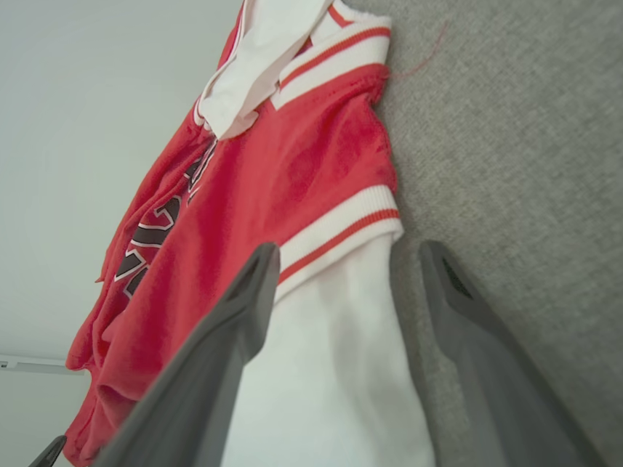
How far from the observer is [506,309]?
0.080 m

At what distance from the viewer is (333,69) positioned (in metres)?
0.123

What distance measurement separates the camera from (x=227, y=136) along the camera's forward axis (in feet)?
0.647

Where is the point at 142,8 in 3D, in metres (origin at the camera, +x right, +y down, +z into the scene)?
(-0.227, -0.303, 0.480)

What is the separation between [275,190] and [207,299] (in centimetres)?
8.4

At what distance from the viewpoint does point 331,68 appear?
124 millimetres

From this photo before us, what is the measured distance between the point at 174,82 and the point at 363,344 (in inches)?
22.95

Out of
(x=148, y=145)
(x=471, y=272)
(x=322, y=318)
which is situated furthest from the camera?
(x=148, y=145)

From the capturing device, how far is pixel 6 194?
65.9cm

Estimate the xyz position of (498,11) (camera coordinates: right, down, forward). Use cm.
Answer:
(5.1, -6.1, 9.2)

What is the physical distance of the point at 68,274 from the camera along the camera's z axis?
0.854m

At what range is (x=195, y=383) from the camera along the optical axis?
0.217 ft

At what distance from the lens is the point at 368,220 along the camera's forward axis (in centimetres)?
10.0

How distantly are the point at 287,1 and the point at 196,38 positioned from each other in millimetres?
404

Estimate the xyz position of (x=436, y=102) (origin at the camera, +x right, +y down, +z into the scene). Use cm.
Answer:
(3.7, -3.8, 10.2)

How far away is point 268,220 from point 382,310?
0.059 metres

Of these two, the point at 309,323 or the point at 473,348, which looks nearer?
the point at 473,348

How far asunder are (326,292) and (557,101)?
0.078 meters

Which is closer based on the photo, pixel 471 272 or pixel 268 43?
pixel 471 272

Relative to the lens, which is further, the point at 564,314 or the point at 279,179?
the point at 279,179

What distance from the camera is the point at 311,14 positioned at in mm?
167

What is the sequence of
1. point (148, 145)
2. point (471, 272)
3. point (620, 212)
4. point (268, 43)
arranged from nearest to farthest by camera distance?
point (620, 212) → point (471, 272) → point (268, 43) → point (148, 145)

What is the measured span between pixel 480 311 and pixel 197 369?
5.8cm
